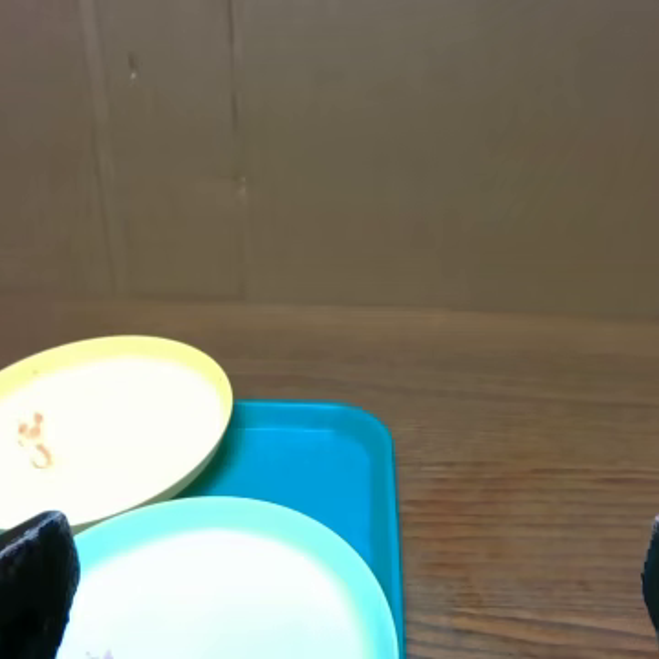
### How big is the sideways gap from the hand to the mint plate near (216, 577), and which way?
For the mint plate near (216, 577): 73 mm left.

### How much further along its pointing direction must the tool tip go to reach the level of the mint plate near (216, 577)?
Looks like 151 mm.

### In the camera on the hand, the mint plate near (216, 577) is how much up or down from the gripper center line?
Target offset 173 mm down.

